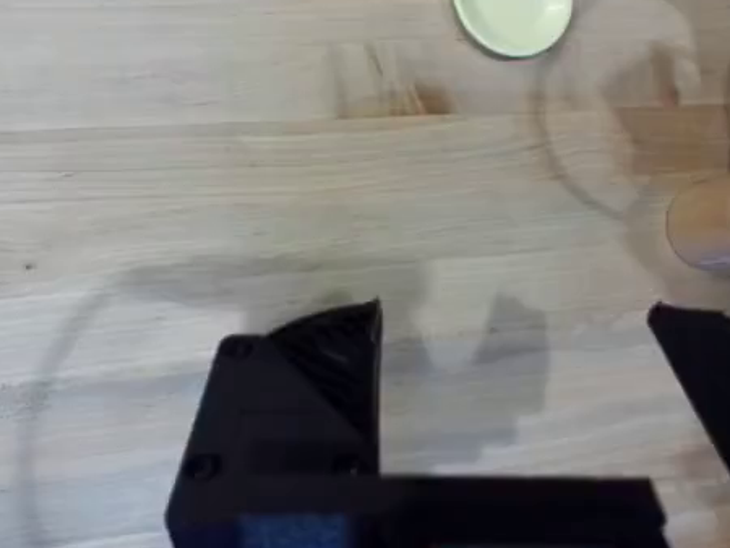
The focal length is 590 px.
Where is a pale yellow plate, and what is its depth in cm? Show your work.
Pixel: (513, 10)
Endpoints: (458, 17), (570, 17)
Size in the image = 570 − 458 = 112 px
Physical size ≈ 7.5 cm
Distance = focal length × physical size / size in the image = 590 × 7.5 / 112 = 39.5 cm
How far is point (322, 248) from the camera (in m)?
0.355
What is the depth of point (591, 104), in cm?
39.3
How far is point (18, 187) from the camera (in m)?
0.324
